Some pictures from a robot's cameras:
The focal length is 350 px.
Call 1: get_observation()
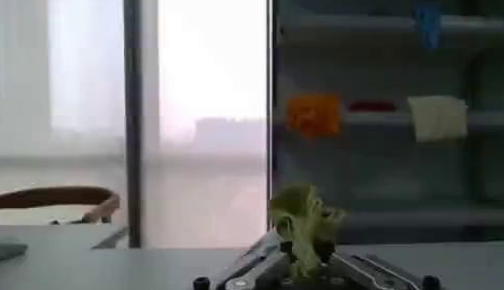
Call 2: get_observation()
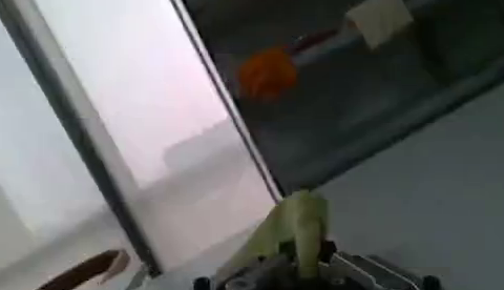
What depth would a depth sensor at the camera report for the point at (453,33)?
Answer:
The depth is 1.47m.
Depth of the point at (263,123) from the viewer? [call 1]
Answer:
It's about 1.73m away.
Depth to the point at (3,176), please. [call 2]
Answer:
I'd estimate 1.72m.
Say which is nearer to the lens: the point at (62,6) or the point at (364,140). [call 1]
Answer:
Going with the point at (364,140).
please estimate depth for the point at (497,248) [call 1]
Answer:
Its depth is about 0.59m.
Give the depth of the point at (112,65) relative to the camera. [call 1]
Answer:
It's about 1.83m away.
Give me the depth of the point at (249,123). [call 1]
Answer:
Looks like 1.75m.
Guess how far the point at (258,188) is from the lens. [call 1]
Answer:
Maybe 1.74m.
